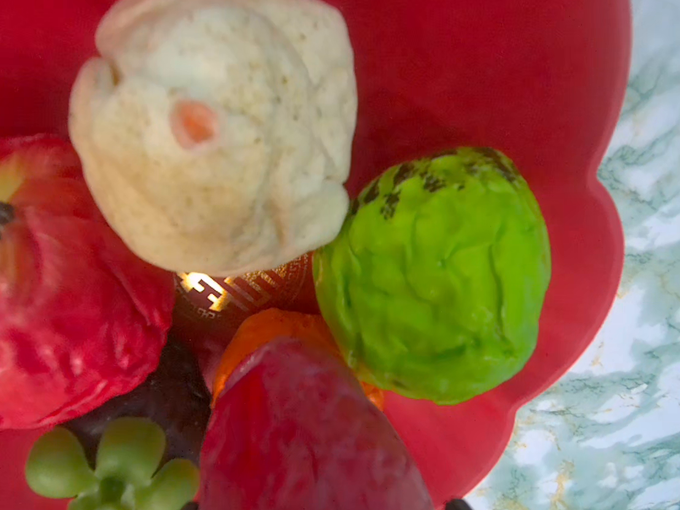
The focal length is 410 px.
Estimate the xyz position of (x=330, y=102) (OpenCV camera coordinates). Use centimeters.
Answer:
(-0.2, -2.9, 8.9)

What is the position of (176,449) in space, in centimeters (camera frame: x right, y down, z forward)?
(-5.5, 6.1, 12.9)

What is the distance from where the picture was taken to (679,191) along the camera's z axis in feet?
0.679

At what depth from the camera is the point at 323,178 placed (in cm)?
8.9

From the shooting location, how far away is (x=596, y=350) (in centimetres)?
24.0

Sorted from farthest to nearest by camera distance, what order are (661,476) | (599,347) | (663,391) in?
(661,476) → (663,391) → (599,347)

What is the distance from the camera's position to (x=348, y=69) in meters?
0.093

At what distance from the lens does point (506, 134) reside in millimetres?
136

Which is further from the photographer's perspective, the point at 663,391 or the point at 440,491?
the point at 663,391

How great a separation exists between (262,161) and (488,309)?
0.218ft

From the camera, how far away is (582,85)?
0.388ft

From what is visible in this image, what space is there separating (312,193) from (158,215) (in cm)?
3.1

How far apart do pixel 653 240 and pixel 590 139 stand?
0.415ft

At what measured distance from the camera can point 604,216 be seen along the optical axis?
0.443 ft

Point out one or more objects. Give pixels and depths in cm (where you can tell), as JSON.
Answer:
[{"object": "bumpy green fruit", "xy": [432, 280], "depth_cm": 10.5}, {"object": "red strawberry", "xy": [313, 440]}]

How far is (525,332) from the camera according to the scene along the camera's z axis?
0.365 ft

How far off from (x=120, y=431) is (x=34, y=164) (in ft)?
0.247

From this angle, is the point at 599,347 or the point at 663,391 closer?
the point at 599,347
